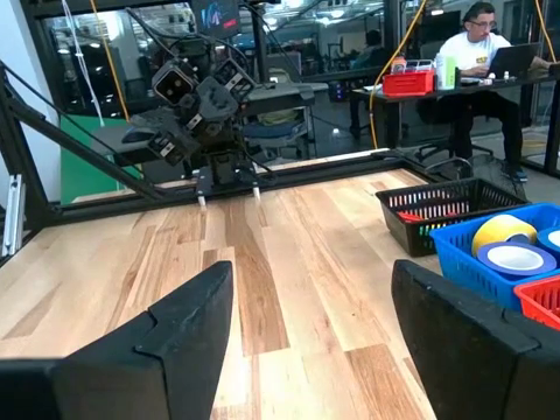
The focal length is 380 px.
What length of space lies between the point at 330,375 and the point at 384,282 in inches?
5.66

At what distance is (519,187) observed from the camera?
1827 mm

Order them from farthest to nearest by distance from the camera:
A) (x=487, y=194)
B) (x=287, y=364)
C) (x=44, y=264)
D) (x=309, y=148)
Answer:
1. (x=309, y=148)
2. (x=44, y=264)
3. (x=487, y=194)
4. (x=287, y=364)

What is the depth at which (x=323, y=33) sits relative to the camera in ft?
11.339

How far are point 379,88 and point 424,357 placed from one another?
2792 millimetres

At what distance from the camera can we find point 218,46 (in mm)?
577

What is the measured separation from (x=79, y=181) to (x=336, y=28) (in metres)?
2.583

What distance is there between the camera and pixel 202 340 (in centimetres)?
7.7

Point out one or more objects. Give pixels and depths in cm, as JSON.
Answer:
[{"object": "person", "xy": [481, 47], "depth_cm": 252.8}]

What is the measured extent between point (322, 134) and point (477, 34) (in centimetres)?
150.2

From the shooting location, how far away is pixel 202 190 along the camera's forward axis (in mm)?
733

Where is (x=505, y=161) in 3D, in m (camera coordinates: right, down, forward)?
(1.654, -0.355, 2.739)

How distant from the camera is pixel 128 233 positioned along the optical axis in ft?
2.094

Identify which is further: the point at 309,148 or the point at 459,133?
the point at 309,148

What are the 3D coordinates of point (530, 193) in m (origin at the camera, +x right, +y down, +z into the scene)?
(1.780, -0.121, 2.652)

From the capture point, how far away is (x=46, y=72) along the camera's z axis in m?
3.001

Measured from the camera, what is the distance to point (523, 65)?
2551 millimetres

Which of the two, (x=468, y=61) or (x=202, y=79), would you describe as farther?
(x=468, y=61)
